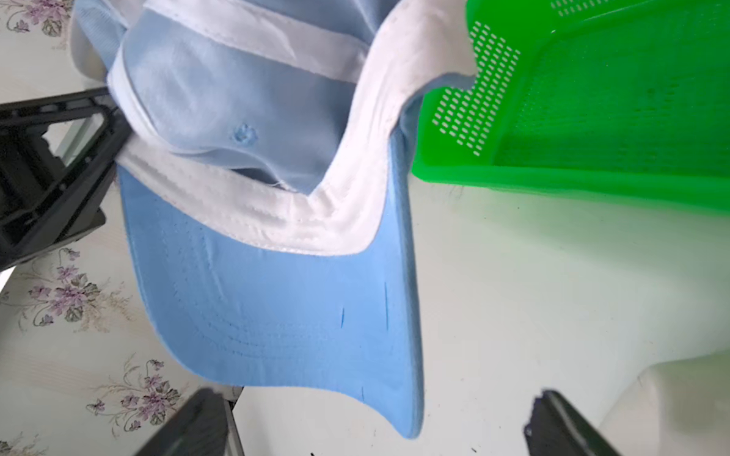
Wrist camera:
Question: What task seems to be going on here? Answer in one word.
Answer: tidying

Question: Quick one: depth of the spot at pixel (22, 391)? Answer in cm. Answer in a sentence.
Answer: In this image, the depth of the spot at pixel (22, 391) is roughly 63.4cm.

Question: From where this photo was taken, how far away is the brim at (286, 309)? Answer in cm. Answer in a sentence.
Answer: In camera coordinates, the brim at (286, 309) has a depth of 20.2cm.

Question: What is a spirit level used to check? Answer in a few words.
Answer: whether a surface is level

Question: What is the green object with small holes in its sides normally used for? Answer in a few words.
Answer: holding or storing things

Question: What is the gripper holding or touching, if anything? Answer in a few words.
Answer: a light blue cap

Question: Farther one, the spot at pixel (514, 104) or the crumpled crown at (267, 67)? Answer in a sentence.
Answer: Between the spot at pixel (514, 104) and the crumpled crown at (267, 67), the greater distance from the camera belongs to the spot at pixel (514, 104).

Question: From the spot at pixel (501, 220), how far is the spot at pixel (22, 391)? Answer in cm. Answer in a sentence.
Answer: The spot at pixel (501, 220) and the spot at pixel (22, 391) are 71.3cm apart.

